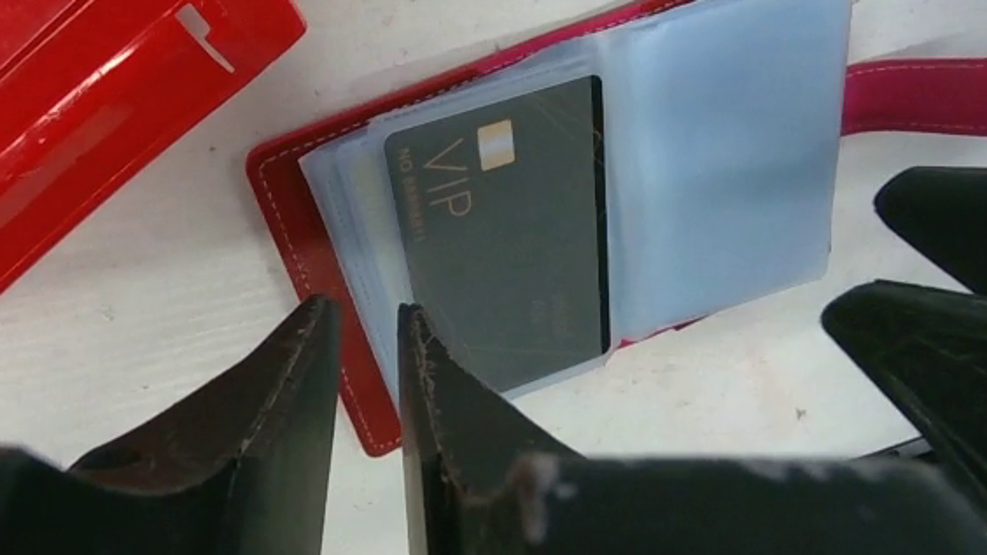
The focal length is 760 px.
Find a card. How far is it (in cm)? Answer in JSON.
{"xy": [496, 168], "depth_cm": 17.9}
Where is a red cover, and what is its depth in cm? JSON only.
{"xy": [928, 97], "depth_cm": 20.6}
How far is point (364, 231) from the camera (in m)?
0.18
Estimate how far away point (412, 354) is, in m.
0.11
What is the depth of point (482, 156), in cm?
17.6
